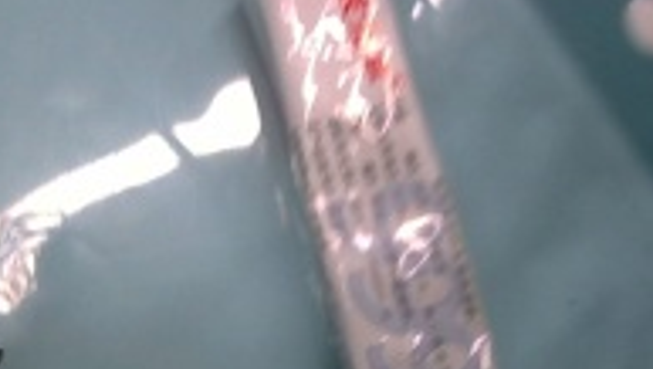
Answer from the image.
- is the spot at x=65, y=242 closer than 7 cm to the camera
Return a boolean.
- false
- depth of the spot at x=461, y=184
- 12.3 cm
- The white tube near x=390, y=316 is how far from the spot at x=593, y=28?
- 5.7 cm
